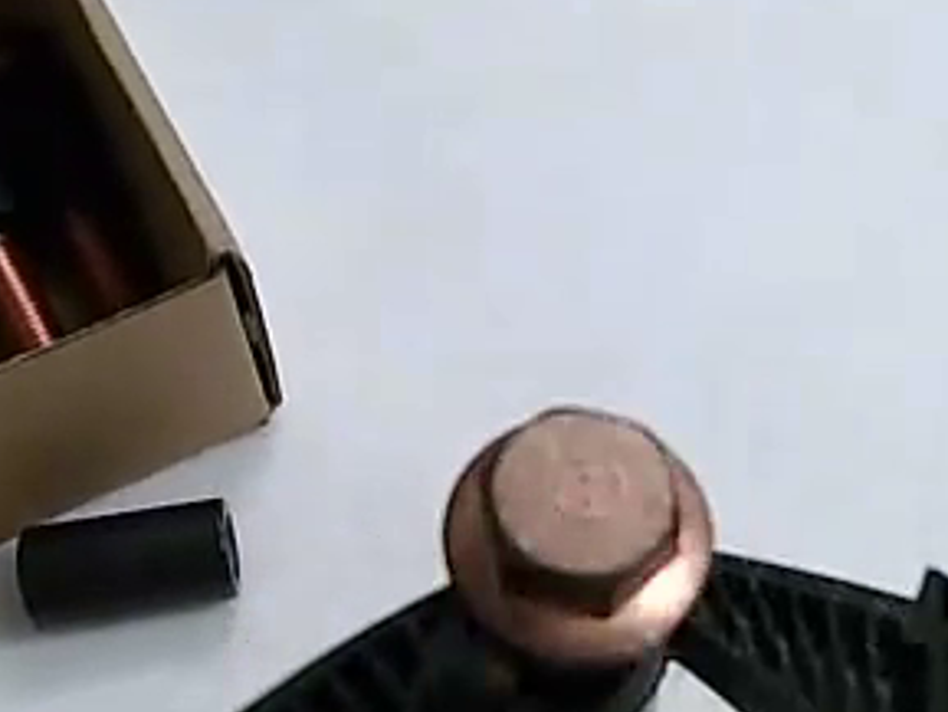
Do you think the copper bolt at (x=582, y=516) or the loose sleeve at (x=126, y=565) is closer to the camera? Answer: the copper bolt
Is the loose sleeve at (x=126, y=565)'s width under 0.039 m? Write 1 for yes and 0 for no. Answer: 1
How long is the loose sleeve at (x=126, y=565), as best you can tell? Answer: approx. 3.8 cm
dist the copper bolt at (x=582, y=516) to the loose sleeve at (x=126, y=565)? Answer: approx. 17.0 cm
